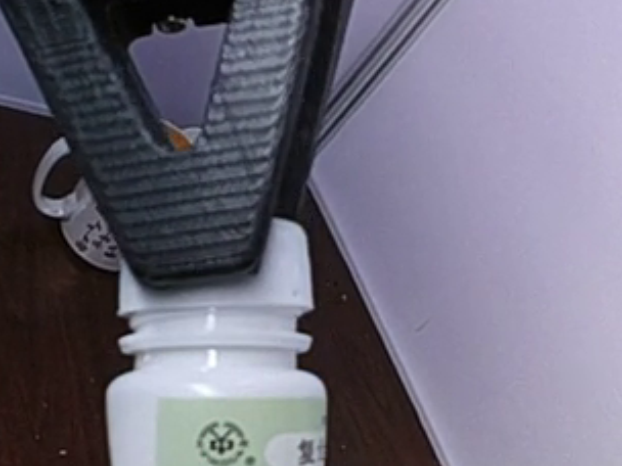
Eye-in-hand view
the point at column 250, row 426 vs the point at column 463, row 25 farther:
The point at column 463, row 25.
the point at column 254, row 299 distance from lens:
8 centimeters.
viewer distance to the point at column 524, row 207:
73 centimeters.
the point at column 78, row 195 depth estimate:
57 centimeters.
